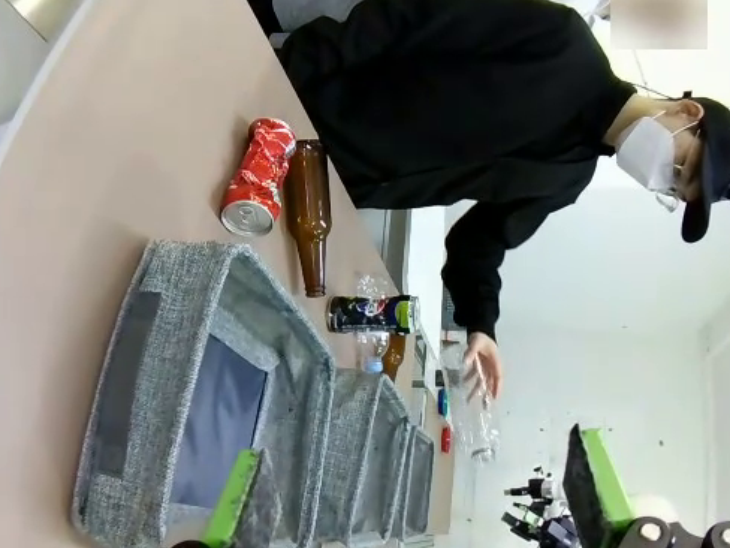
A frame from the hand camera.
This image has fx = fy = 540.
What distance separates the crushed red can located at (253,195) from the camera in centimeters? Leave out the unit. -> 50.6
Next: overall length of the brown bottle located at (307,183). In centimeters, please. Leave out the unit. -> 19.4
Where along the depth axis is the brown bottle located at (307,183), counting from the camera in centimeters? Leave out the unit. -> 63.7
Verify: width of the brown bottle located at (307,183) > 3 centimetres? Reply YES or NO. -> YES
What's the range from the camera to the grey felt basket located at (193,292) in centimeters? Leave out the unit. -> 35.4
